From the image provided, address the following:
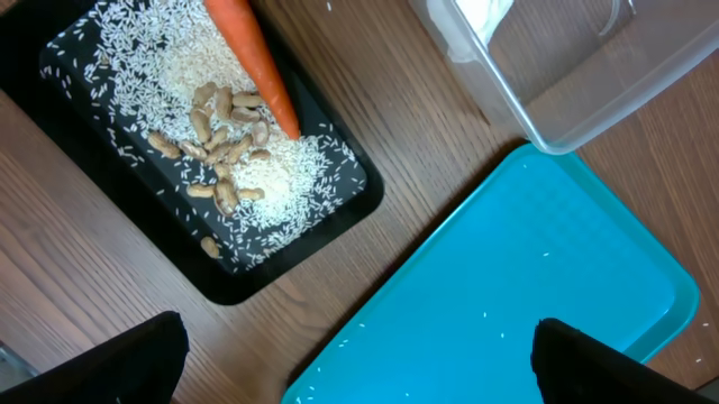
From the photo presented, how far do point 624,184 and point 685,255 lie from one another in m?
0.124

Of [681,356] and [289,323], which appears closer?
[289,323]

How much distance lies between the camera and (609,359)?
0.228ft

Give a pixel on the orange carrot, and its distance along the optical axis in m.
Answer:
(253,62), 0.285 m

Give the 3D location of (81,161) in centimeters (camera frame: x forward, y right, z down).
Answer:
(28.9, -22.4, -3.4)

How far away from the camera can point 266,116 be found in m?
0.317

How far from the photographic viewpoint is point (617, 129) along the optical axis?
13.85 inches

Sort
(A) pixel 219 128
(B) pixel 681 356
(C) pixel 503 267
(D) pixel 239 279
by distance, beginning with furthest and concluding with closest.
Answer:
1. (B) pixel 681 356
2. (C) pixel 503 267
3. (D) pixel 239 279
4. (A) pixel 219 128

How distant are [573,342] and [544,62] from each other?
31.9cm

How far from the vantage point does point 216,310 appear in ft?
1.207

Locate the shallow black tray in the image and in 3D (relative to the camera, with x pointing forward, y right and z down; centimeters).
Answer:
[253, 285], at (35.1, -10.3, 8.0)

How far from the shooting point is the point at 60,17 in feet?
0.918

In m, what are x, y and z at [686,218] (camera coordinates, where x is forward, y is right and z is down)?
(0.388, 0.351, 0.017)

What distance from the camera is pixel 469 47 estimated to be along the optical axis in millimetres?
253

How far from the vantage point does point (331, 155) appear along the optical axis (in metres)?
0.334

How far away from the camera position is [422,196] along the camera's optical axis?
35.6 cm

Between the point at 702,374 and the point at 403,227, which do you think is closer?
the point at 403,227

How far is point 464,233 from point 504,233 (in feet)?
0.141

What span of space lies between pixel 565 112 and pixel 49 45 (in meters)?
0.412
